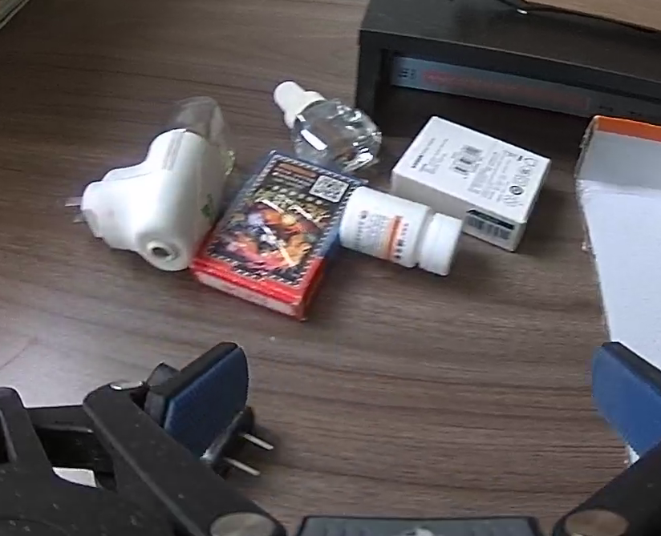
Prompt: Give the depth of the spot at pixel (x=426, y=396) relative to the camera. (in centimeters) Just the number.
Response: 26.2

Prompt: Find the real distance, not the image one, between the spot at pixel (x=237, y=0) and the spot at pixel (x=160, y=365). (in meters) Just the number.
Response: 0.370

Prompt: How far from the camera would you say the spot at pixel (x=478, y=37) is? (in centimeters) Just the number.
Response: 31.9

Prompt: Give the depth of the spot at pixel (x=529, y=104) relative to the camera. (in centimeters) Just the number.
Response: 39.7

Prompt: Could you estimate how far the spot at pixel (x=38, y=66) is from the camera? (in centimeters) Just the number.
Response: 42.4

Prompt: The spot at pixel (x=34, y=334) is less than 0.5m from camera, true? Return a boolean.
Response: true

